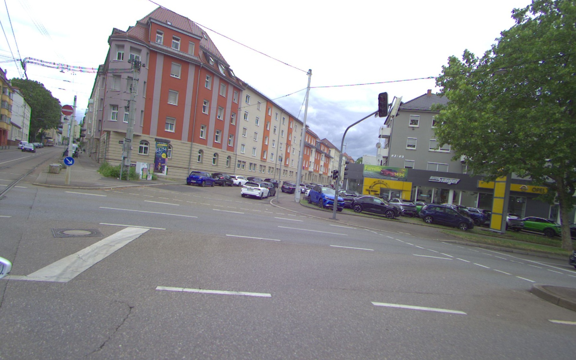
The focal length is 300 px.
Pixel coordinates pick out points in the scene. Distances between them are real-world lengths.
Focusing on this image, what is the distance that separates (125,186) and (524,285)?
19271mm

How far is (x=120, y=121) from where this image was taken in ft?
110

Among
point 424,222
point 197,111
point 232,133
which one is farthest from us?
point 232,133

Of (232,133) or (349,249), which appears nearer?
(349,249)

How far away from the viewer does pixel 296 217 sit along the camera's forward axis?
669 inches

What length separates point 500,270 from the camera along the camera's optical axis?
30.6 feet

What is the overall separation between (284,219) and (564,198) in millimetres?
18845

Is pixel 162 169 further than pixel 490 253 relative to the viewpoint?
Yes

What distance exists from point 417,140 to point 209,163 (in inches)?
1117

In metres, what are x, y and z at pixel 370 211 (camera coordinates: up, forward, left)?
(-1.86, 23.96, -6.61)

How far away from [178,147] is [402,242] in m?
32.3

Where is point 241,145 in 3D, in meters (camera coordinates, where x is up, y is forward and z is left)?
(6.86, 50.13, 8.01)

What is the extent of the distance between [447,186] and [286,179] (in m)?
40.1

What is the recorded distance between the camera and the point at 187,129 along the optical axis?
3849 cm

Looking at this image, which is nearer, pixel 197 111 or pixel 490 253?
pixel 490 253

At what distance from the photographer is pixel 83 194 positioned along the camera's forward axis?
41.0 ft

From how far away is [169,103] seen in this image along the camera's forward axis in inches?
1456

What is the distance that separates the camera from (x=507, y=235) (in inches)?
966

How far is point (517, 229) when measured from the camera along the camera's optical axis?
2678cm

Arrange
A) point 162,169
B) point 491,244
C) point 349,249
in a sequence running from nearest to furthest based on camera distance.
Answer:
point 349,249, point 491,244, point 162,169

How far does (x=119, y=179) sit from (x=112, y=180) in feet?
5.32

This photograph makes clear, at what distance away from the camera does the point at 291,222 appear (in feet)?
46.2

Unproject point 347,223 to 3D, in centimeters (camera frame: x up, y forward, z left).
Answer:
(-202, 1734, -340)
